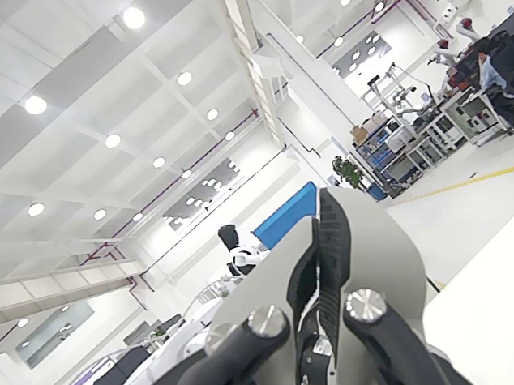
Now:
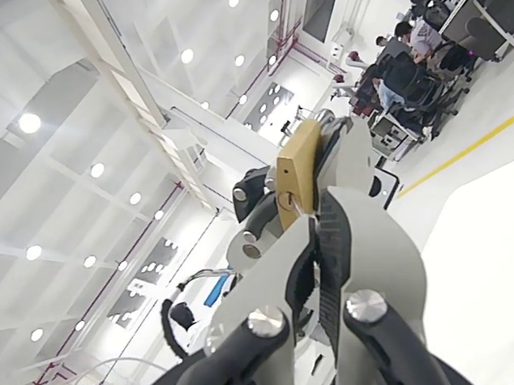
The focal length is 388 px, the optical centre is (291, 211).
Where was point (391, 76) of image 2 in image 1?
[501, 55]
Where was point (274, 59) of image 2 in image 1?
[381, 6]
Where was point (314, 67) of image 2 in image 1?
[420, 25]
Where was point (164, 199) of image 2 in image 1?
[238, 122]
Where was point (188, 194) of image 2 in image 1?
[261, 123]
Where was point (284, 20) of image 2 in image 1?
out of view
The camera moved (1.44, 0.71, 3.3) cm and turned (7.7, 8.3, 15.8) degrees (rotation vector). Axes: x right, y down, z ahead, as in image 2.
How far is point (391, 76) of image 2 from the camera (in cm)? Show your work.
Match in image 1: (501, 55)
Lens distortion: small
Without the rotation = (501, 55) rotated by (-7.7, -8.3, -15.8) degrees = (388, 81)
Disparity in y = 81 - 76 = 5 px, too small to triangulate
Depth ≈ 431.6 cm
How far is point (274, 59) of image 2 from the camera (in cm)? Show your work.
Match in image 1: (381, 6)
Lens distortion: small
Without the rotation = (381, 6) rotated by (-7.7, -8.3, -15.8) degrees = (273, 62)
Disparity in y = 62 - 59 = 3 px, too small to triangulate
Depth ≈ 624.4 cm
